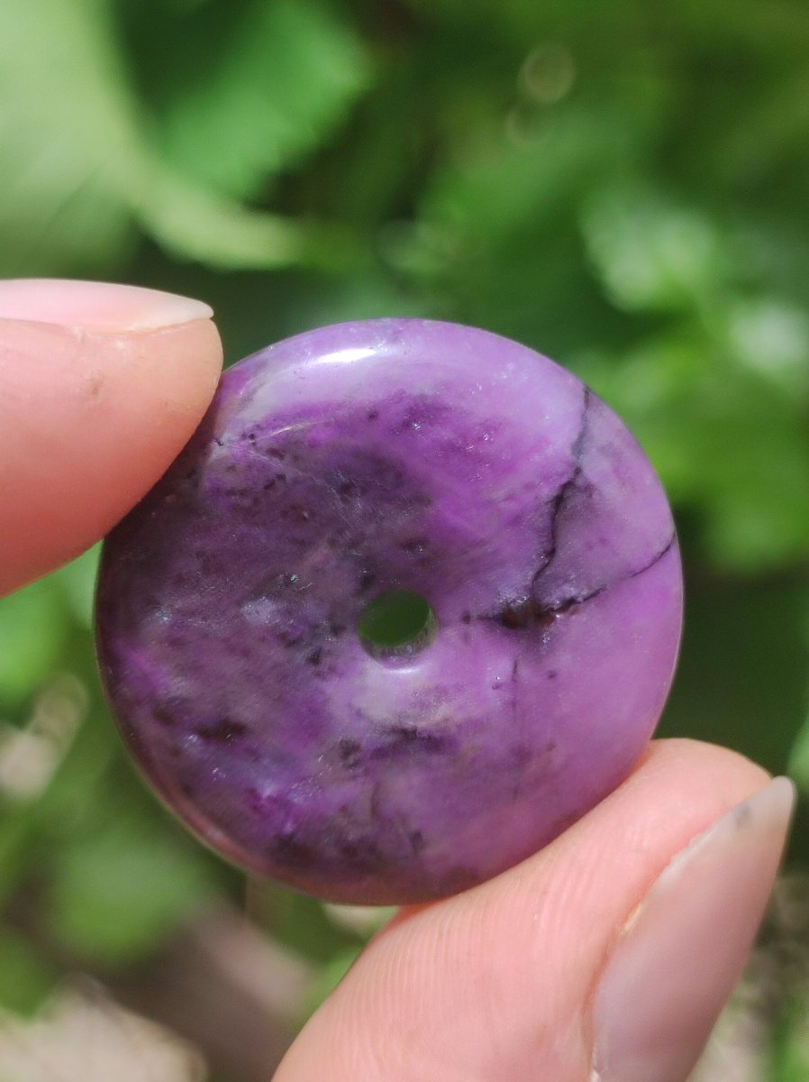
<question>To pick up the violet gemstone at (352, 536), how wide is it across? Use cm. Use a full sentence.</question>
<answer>The breadth of the violet gemstone at (352, 536) is about 3.0 centimetres.</answer>
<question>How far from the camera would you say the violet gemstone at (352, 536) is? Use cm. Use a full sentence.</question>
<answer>The violet gemstone at (352, 536) is at a depth of 7.8 centimetres.</answer>
